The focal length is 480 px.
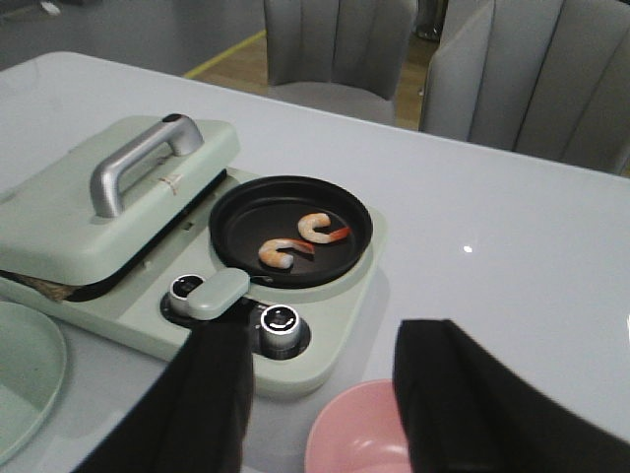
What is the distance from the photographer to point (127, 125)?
56.7 cm

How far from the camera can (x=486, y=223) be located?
638mm

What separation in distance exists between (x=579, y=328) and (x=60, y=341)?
49.9cm

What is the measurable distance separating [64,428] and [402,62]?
145.9cm

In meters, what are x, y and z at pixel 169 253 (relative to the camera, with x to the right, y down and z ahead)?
(-0.137, 0.027, 0.466)

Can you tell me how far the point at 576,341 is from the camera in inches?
19.25

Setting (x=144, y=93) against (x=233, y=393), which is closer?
(x=233, y=393)

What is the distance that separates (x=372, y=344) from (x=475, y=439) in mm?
401

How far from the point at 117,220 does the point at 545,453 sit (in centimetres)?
38.6

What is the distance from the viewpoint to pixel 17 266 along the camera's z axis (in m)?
0.405

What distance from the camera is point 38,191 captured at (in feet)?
1.506

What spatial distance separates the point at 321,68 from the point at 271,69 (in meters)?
0.183

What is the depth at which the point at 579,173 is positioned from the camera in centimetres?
75.3

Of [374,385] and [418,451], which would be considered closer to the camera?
[418,451]

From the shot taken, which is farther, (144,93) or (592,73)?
(592,73)

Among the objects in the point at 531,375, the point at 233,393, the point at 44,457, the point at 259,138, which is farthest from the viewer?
the point at 259,138

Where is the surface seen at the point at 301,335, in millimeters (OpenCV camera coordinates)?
(-9, 90, 394)

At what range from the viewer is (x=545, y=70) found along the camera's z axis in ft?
3.729

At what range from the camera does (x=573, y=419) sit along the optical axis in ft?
0.237

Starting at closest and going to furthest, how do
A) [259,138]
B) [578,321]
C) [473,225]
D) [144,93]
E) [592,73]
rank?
[578,321]
[473,225]
[259,138]
[144,93]
[592,73]

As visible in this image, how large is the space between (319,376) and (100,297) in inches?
7.87

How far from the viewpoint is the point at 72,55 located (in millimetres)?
1007

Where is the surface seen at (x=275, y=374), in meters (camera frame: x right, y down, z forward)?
(-0.028, 0.113, 0.367)
